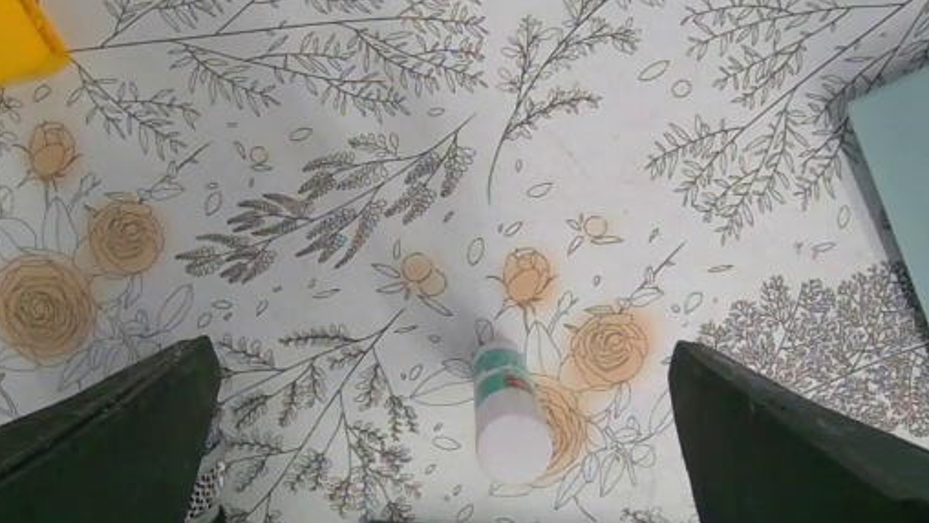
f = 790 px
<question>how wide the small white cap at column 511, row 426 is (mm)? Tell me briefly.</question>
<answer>To fit around the small white cap at column 511, row 426, the fingers should spread 19mm.</answer>
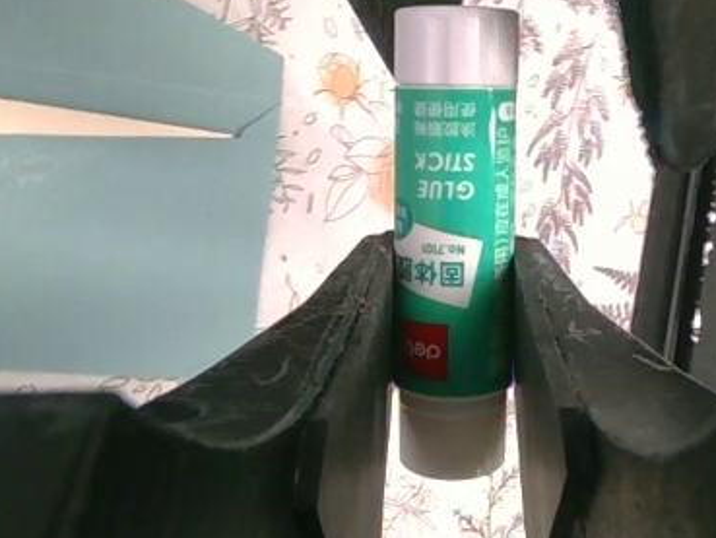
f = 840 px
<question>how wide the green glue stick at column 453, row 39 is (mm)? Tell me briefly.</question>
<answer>To fit around the green glue stick at column 453, row 39, the fingers should spread 18mm.</answer>
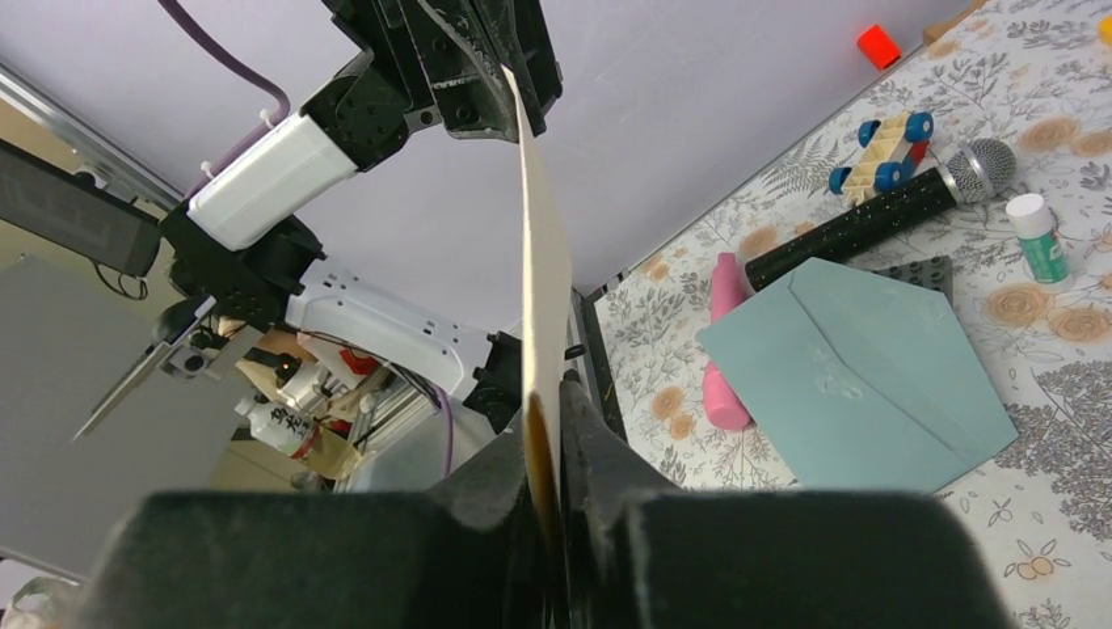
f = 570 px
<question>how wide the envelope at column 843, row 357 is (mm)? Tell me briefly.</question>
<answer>To fit around the envelope at column 843, row 357, the fingers should spread 158mm.</answer>
